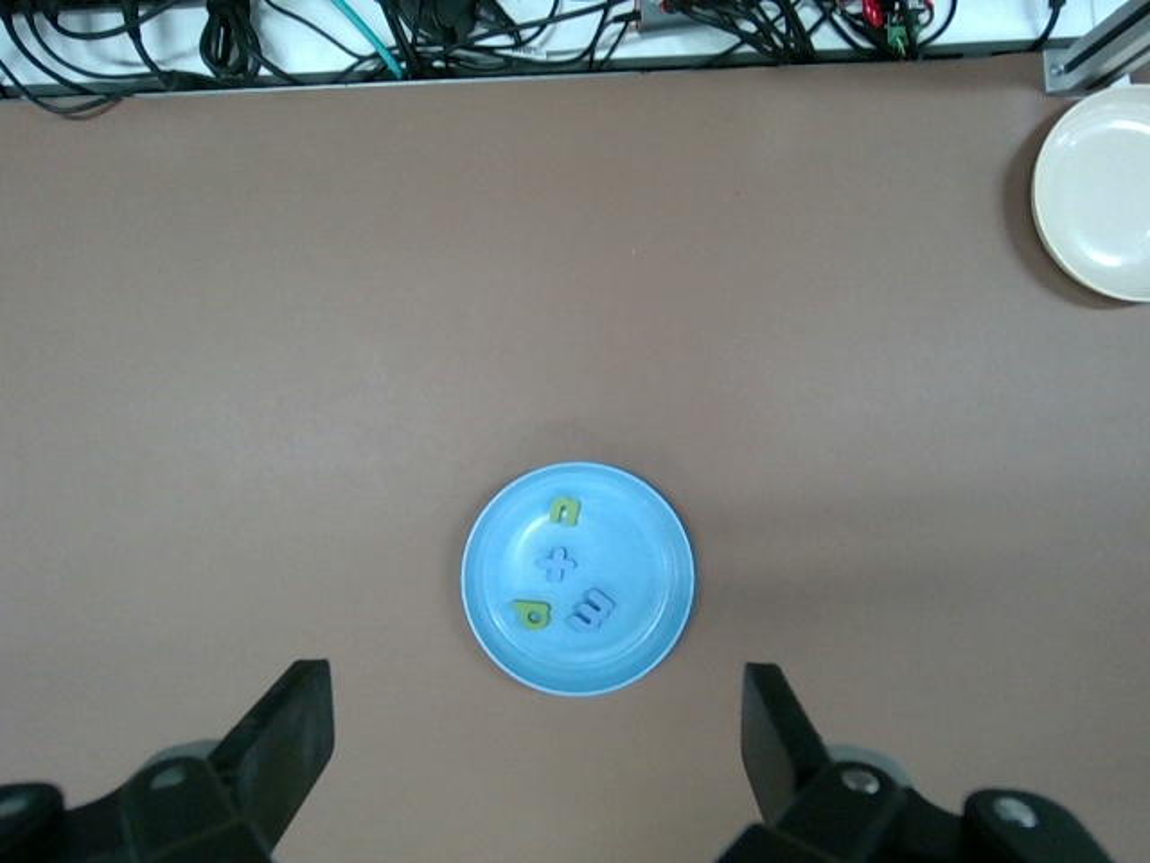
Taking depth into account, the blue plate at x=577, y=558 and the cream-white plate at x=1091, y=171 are 0.603m apart.
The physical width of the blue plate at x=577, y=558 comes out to 0.203m.
